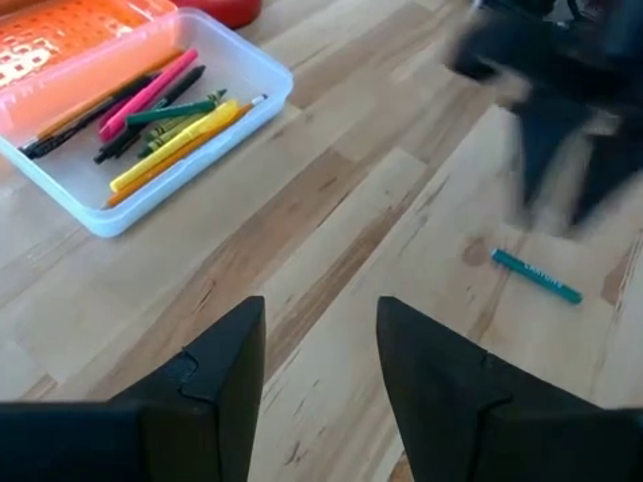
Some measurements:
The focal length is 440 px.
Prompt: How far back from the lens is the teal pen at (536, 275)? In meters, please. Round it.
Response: About 0.36 m.

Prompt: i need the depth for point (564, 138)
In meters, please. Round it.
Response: About 0.26 m.

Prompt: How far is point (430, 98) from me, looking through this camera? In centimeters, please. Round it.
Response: About 47 cm.

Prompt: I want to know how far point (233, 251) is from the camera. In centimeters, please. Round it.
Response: About 31 cm.

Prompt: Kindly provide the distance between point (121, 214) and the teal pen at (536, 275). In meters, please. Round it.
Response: About 0.32 m.

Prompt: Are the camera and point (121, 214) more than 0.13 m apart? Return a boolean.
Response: True

